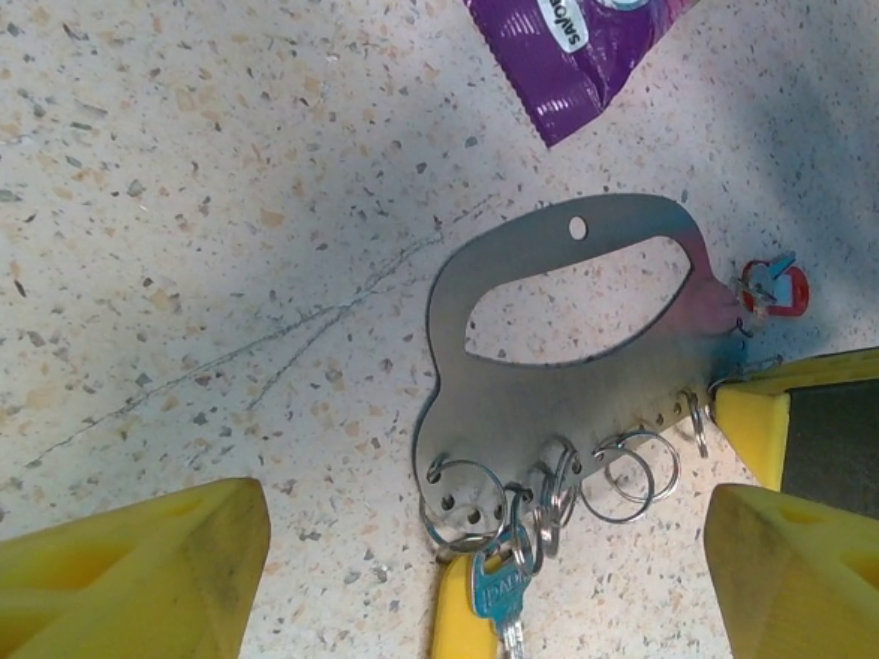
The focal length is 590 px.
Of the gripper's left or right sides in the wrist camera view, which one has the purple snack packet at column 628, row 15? Right
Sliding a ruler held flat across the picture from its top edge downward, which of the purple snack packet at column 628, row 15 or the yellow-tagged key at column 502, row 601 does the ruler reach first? The purple snack packet
